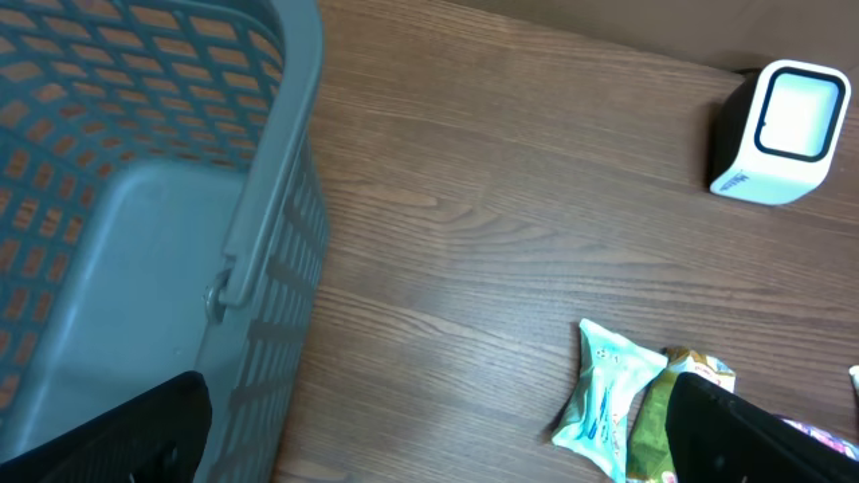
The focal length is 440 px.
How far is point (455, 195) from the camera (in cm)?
47.6
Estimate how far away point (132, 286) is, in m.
0.419
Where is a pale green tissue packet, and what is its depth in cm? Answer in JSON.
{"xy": [622, 366], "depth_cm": 40.5}
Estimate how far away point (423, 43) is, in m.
0.523
